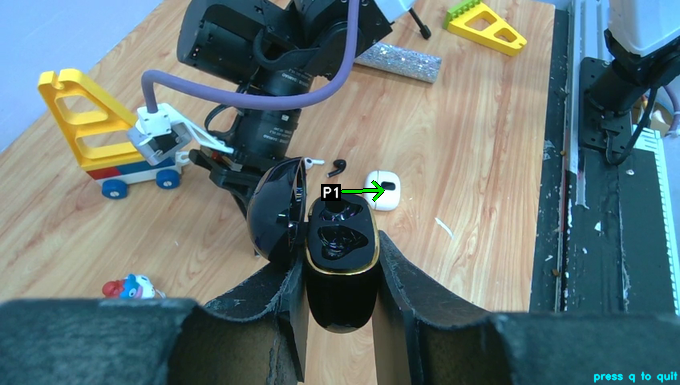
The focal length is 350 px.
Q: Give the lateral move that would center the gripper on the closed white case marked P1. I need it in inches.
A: Estimate: 1.8 inches right.
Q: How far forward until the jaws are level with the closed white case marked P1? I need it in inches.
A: Approximately 7.7 inches.
